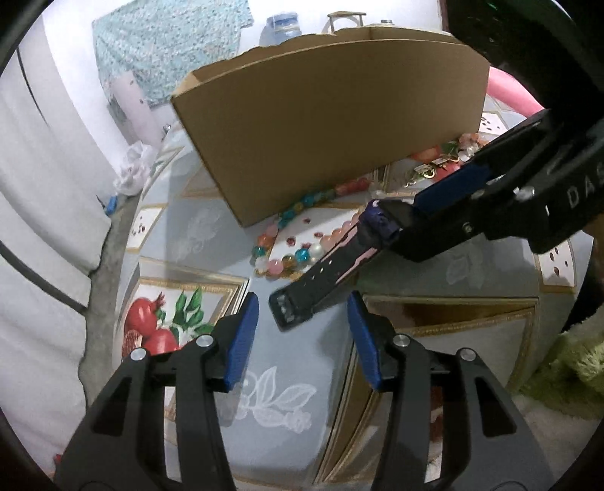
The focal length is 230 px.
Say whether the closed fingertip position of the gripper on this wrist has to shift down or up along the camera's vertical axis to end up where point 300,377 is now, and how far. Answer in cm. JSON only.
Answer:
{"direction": "down", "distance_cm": 3.9}

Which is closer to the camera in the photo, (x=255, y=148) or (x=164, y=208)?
(x=255, y=148)

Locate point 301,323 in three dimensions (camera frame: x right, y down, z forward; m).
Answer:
(-0.001, 0.048, 0.130)

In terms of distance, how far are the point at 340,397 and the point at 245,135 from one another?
0.157 metres

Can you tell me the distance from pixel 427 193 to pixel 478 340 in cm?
10.1

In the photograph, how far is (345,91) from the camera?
0.407 ft

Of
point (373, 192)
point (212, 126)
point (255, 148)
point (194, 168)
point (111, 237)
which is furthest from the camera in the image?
point (111, 237)

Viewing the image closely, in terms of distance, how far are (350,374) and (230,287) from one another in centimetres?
9.7

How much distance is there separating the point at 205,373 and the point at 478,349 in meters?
0.137

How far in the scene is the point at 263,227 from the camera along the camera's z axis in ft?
0.590

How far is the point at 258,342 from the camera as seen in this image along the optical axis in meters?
0.127

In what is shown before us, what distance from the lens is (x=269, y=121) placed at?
12.4 cm

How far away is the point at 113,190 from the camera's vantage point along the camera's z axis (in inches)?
48.67

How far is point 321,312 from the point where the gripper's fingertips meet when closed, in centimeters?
1.3

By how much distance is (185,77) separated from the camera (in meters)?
0.175

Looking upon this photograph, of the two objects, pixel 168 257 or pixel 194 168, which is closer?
pixel 168 257

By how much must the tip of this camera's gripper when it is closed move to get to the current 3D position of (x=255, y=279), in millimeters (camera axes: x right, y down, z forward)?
(-32, -9, 24)

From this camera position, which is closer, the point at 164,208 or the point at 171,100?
the point at 171,100

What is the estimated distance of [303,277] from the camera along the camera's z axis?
137 mm

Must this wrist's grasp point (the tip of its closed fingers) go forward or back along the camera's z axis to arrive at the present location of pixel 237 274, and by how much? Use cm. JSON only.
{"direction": "forward", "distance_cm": 2.9}

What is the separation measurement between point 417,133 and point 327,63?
0.374 ft

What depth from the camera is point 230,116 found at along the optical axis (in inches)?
4.46

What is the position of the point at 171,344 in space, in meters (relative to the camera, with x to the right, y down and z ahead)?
(-0.094, 0.074, 0.135)

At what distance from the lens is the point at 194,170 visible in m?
0.262

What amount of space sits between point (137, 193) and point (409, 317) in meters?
1.650

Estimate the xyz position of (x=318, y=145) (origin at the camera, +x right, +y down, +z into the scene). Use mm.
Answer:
(11, -66, 151)

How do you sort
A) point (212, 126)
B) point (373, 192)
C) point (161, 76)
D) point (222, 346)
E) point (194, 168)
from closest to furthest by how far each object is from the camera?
point (222, 346) < point (212, 126) < point (373, 192) < point (194, 168) < point (161, 76)
